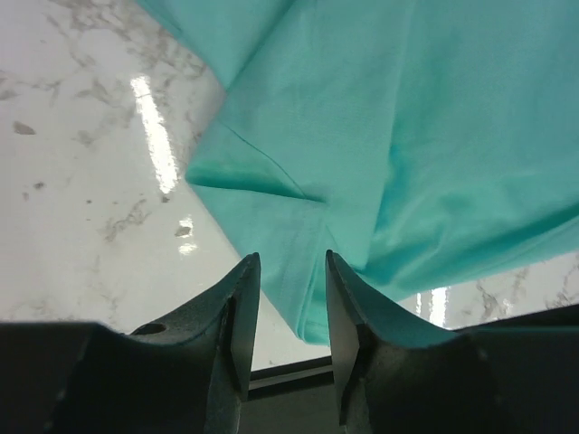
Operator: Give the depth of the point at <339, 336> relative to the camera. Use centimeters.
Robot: I'd estimate 10.3 cm.
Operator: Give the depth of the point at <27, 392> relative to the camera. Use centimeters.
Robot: I'd estimate 3.0 cm.
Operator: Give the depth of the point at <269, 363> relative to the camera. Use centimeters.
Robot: I'd estimate 29.8 cm.
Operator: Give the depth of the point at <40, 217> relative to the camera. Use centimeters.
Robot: I'd estimate 21.6 cm.
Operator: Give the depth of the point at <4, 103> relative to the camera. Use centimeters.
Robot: I'd estimate 18.9 cm.
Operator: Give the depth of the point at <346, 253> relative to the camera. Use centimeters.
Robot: I'd estimate 25.1 cm.
